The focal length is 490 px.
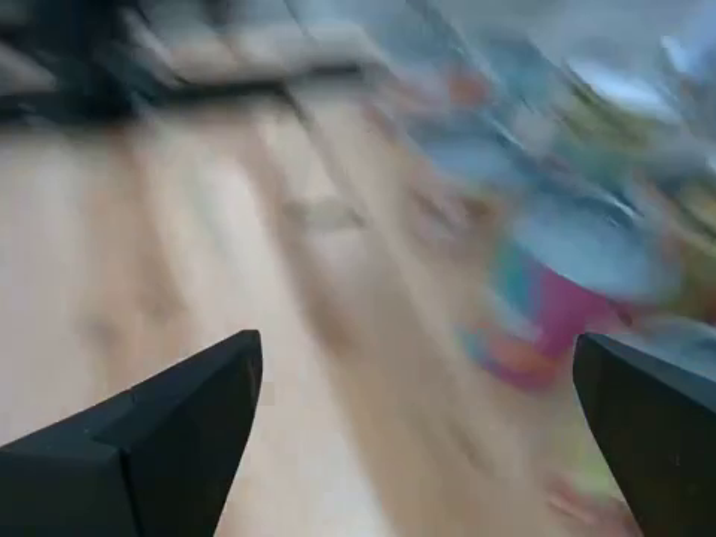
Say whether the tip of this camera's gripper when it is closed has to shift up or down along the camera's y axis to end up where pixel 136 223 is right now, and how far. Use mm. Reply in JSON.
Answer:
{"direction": "up", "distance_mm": 62}

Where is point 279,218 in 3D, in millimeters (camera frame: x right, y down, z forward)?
(-78, -50, 492)

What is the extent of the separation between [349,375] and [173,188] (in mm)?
268

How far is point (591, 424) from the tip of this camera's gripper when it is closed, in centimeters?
3.6

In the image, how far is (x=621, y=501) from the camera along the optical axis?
1.160 ft

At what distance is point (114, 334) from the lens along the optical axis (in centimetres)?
39.4

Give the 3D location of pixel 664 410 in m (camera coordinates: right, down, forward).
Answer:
(0.049, 0.023, 0.075)

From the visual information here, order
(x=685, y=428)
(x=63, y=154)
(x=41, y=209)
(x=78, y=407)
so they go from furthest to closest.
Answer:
(x=63, y=154)
(x=41, y=209)
(x=78, y=407)
(x=685, y=428)

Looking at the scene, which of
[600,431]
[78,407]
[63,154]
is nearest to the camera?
[600,431]

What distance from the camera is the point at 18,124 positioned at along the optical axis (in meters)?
0.53

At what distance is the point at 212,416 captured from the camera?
0.08 m

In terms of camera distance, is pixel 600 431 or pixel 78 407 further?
pixel 78 407

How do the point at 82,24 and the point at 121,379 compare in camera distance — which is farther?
the point at 82,24

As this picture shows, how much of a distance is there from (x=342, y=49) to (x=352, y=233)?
1.094 feet

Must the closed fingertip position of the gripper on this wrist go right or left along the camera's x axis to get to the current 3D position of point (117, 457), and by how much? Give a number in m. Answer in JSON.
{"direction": "left", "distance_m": 0.044}

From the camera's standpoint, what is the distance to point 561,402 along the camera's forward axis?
1.312ft

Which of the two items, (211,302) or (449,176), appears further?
(449,176)

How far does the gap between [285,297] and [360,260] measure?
3.27 inches

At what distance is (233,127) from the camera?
1.874 feet

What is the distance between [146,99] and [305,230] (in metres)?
0.26

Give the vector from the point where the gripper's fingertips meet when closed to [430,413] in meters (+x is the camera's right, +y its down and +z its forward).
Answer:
(0.042, 0.096, 0.273)

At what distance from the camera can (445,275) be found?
0.47 metres

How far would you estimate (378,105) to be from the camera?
0.64m

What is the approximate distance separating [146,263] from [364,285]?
196mm

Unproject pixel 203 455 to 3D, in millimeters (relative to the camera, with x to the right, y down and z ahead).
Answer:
(-25, 30, 79)

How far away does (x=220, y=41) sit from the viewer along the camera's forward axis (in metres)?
0.66

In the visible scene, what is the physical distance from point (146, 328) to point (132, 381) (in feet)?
0.15
